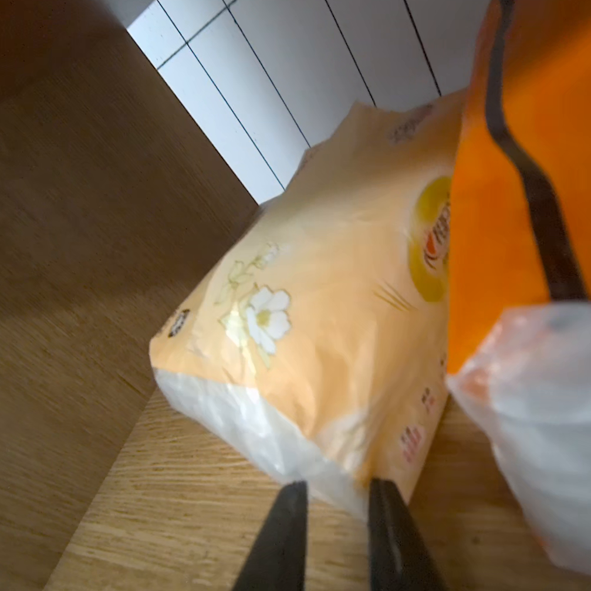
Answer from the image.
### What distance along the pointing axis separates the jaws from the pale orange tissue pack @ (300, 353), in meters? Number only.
0.022

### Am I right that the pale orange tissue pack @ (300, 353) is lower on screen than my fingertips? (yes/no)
no

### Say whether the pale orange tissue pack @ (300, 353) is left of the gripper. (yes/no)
yes

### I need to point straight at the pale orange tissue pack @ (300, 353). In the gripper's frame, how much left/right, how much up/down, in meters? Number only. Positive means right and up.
[-0.012, 0.025]

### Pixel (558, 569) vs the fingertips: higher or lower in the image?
lower

